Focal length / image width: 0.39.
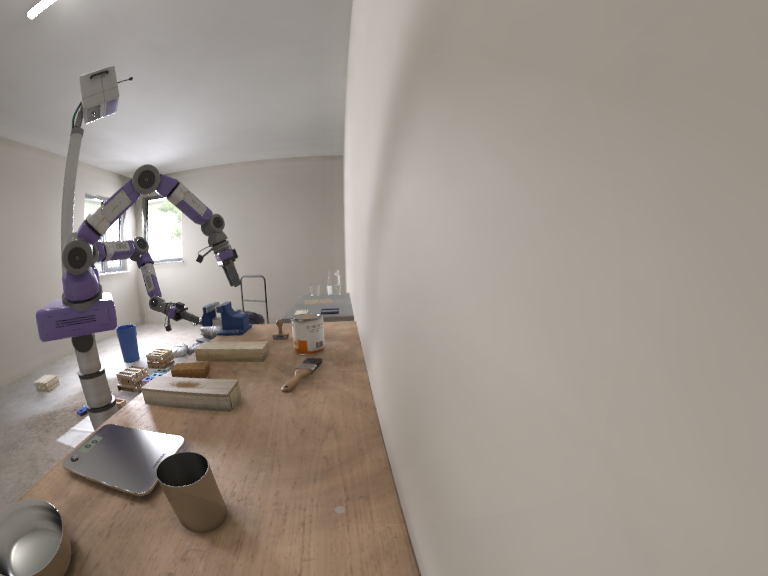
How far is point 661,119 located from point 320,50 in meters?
2.856

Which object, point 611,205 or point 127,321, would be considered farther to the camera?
point 127,321

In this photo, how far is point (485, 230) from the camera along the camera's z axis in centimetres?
11.3

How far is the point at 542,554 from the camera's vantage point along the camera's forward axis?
0.199ft

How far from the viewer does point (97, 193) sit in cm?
329.6

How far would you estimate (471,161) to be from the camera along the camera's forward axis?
0.390 feet

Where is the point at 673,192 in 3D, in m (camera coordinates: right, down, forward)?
(0.051, -0.017, 0.034)

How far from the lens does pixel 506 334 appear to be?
10.0 centimetres

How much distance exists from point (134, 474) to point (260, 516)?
0.221 meters

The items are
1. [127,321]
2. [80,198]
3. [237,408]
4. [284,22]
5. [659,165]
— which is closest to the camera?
[659,165]

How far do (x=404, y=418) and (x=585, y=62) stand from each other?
0.315 metres

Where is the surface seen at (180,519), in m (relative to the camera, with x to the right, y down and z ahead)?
(-0.251, 0.286, 0.231)

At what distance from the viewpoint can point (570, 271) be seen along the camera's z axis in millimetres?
66

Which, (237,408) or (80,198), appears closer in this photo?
(237,408)

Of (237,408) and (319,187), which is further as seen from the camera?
(319,187)

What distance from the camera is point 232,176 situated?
4811 mm

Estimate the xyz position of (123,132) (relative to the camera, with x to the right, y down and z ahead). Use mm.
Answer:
(-3401, -2030, 2495)

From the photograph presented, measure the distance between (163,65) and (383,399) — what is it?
3106 mm

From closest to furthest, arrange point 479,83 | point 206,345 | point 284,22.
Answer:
point 479,83
point 206,345
point 284,22

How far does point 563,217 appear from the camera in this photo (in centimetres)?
6.7

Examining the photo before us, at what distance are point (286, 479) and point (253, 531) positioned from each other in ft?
0.368

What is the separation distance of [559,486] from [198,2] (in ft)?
8.389

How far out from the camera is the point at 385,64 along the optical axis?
31.2 centimetres
